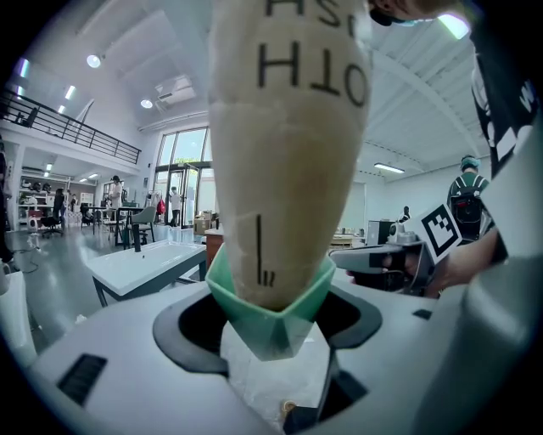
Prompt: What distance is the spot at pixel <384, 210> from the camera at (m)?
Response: 4.38 metres

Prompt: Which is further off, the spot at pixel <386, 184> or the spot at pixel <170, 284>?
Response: The spot at pixel <386, 184>

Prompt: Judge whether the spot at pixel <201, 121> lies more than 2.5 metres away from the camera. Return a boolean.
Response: True

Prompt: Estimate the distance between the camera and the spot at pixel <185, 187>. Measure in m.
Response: 4.56 metres

